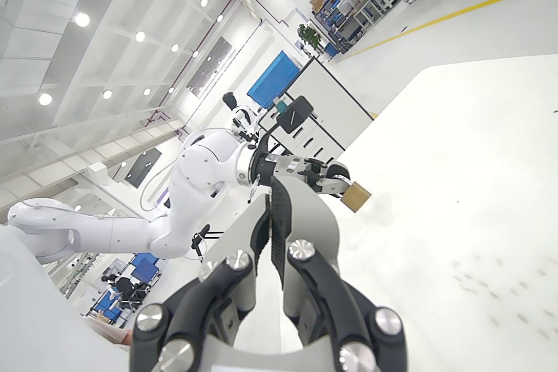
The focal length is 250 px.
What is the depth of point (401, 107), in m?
0.568
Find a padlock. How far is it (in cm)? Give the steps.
Location: (356, 197)
Edges: (346, 206), (363, 187)
Size in pixels = √((363 − 346)² + (206 − 187)²) = 25 px
Physical size ≈ 3.8 cm
Distance from the camera = focal length × physical size / size in pixels = 250 × 3.8 / 25 = 38.0 cm
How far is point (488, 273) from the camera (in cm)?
21.9
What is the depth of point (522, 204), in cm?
22.9
